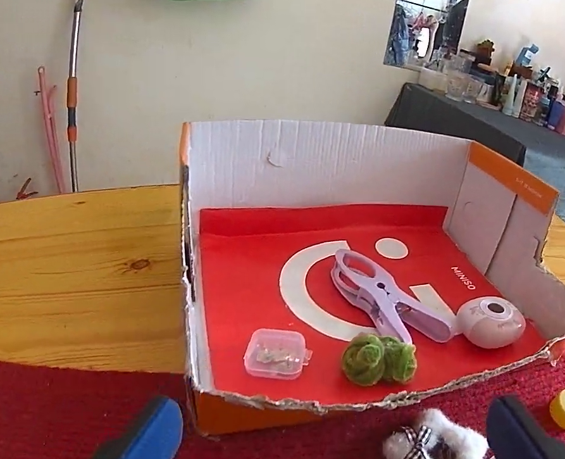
(1) The white fluffy clip seen at (437, 449) is how far from the camera?
Options: 52.4 centimetres | 29.9 centimetres | 91.8 centimetres | 17.0 centimetres
Solution: 17.0 centimetres
(2) The purple clip seen at (377, 297) is how far from the camera?
Options: 39.1 centimetres | 26.7 centimetres | 12.4 centimetres | 18.2 centimetres
Solution: 26.7 centimetres
(3) The open cardboard box seen at (333, 149) is how far from the camera?
Options: 61.5 centimetres | 109.1 centimetres | 34.6 centimetres
Solution: 34.6 centimetres
(4) The pink oval case seen at (494, 323) is how far from the camera?
Options: 11.3 centimetres | 23.5 centimetres
Solution: 23.5 centimetres
(5) The surface at (366, 36) is how far from the camera?
Options: 122.9 centimetres | 334.2 centimetres | 551.0 centimetres | 202.7 centimetres
Solution: 122.9 centimetres
(6) The surface at (338, 40) is how far from the camera?
Options: 122.8 centimetres | 201.6 centimetres
Solution: 122.8 centimetres
